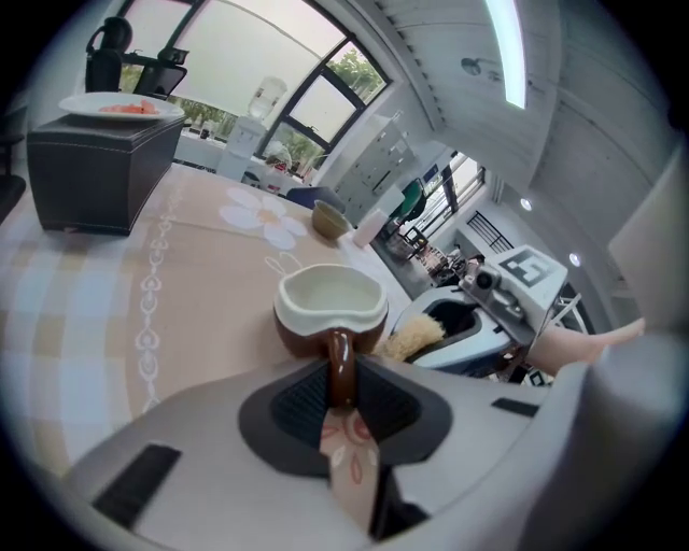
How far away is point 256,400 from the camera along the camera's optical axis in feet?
0.16

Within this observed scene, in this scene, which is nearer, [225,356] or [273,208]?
[225,356]

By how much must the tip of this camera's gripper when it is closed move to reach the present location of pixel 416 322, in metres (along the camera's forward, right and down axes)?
(0.008, 0.050, -0.016)

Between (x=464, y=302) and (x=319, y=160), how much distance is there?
2.84 metres

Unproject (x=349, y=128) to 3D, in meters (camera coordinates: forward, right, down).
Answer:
(1.995, 0.117, -2.254)

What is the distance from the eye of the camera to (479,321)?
12.4cm

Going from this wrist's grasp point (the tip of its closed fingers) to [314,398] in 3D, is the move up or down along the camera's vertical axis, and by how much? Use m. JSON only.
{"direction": "down", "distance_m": 0.019}

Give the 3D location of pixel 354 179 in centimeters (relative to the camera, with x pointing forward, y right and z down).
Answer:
(206.7, 18.0, -133.7)

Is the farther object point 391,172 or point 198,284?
point 391,172

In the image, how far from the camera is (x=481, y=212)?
4.56 metres

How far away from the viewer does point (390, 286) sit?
443mm

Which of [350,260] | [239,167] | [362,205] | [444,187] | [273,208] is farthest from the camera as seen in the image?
[444,187]

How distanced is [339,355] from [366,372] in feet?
0.07

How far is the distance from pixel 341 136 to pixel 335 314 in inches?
115.28

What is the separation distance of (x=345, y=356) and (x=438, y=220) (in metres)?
6.01

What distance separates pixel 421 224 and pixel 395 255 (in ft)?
7.11

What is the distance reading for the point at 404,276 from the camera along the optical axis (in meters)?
2.81

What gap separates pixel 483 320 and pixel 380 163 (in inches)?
99.54

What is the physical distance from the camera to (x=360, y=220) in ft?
8.92

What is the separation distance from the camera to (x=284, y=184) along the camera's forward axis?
6.387ft

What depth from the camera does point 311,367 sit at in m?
0.09

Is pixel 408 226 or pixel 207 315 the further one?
pixel 408 226

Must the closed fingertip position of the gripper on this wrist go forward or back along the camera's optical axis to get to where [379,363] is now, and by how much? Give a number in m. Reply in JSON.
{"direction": "back", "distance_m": 0.021}

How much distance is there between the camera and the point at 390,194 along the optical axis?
8.388 feet

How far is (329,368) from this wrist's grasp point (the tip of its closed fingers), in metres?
0.02

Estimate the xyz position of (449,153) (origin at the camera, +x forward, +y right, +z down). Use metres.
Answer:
(2.791, 2.461, -2.787)

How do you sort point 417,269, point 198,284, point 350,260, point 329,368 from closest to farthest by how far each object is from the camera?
point 329,368 → point 198,284 → point 350,260 → point 417,269
